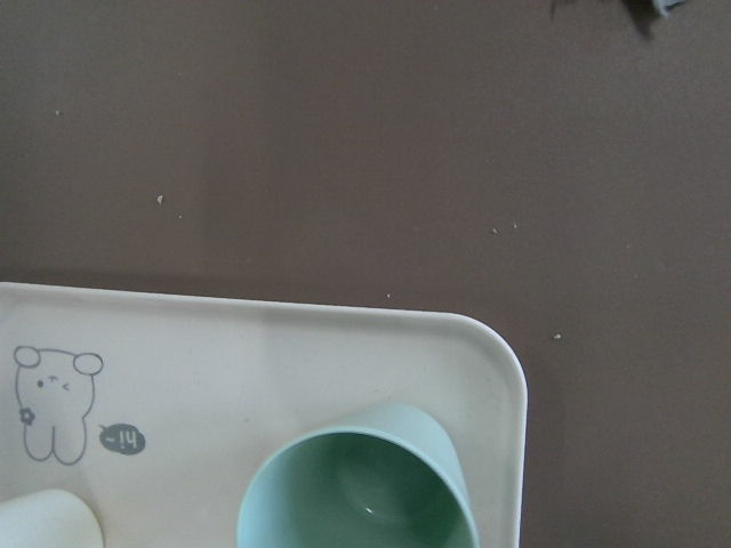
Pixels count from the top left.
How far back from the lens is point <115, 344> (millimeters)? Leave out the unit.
282
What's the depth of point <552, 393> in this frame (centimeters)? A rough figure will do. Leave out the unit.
23
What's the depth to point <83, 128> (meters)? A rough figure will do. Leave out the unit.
0.29
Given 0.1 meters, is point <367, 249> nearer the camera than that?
No
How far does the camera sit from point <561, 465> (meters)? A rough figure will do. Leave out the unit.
0.23
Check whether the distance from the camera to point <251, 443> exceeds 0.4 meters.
No
